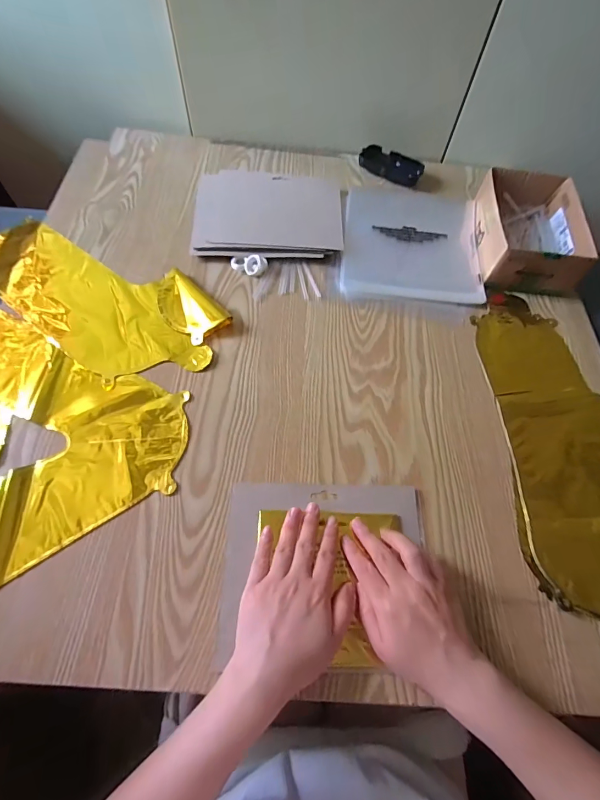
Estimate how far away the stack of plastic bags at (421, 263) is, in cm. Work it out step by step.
Endpoints: (341, 256), (478, 256)
Actual span: about 21.1 cm
Apparent span = 478 - 341 = 137 px
Focal length: about 380 px
Depth = focal length * actual span / apparent span = 380 * 21.1 / 137 = 58.5 cm
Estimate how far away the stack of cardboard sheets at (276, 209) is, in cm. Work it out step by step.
Endpoints: (193, 212), (342, 218)
Actual span: about 22.7 cm
Apparent span = sqrt((342 - 193)^2 + (218 - 212)^2) = 149 px
Depth = focal length * actual span / apparent span = 380 * 22.7 / 149 = 57.9 cm
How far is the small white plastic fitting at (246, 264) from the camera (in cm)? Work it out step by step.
Endpoints: (230, 264), (268, 264)
Actual span: about 5.4 cm
Apparent span = 268 - 230 = 38 px
Depth = focal length * actual span / apparent span = 380 * 5.4 / 38 = 54.0 cm
